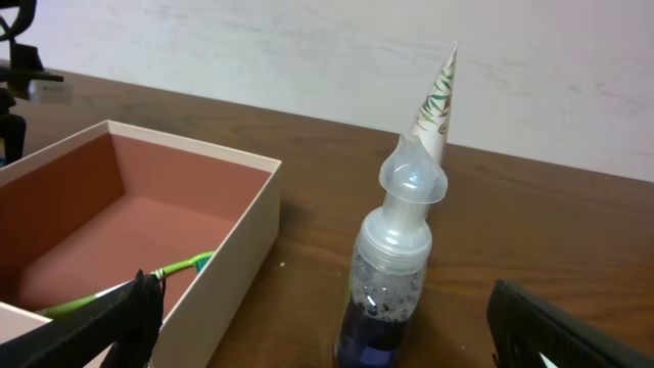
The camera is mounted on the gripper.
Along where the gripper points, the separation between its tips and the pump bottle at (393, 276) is 7cm.
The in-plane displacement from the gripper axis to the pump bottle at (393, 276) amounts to 4cm to the right and 5cm down.
